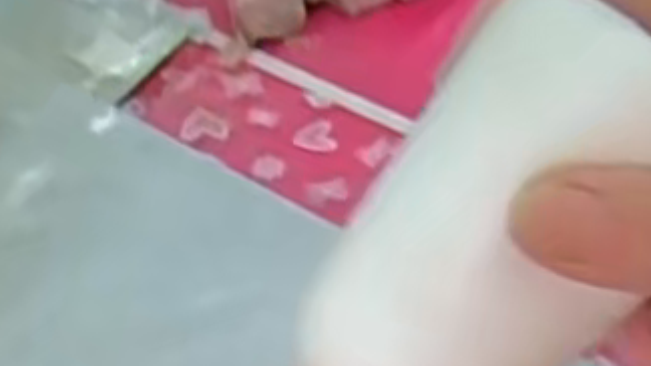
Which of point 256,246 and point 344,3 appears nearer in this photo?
point 256,246

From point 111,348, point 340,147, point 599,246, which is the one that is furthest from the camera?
point 340,147

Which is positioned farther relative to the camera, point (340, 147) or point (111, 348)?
point (340, 147)

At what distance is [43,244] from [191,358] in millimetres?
81

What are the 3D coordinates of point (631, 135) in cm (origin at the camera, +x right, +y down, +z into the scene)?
(6.1, -0.9, 26.3)

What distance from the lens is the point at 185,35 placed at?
666 mm

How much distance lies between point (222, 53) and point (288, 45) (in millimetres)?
33

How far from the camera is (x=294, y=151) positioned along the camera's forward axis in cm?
60.7

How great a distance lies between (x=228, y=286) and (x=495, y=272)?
0.274 meters

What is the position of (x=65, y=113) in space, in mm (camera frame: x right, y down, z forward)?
(-114, -30, 588)

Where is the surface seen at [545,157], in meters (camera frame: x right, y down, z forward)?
(0.044, -0.005, 0.263)

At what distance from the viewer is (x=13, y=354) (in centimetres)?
49.4

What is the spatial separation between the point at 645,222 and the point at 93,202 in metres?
0.329

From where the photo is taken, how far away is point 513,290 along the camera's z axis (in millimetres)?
260

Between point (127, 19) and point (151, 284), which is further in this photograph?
point (127, 19)

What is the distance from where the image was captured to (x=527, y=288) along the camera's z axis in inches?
10.26

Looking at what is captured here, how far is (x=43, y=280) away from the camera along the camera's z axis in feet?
1.704

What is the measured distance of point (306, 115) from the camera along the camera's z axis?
628 mm

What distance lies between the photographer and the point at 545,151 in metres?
0.265

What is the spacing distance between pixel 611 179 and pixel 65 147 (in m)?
0.351

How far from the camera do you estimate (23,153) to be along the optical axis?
56.2cm

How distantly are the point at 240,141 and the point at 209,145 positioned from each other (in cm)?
1.4

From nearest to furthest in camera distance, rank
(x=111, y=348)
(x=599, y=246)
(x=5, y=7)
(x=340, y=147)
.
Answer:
(x=599, y=246)
(x=111, y=348)
(x=340, y=147)
(x=5, y=7)
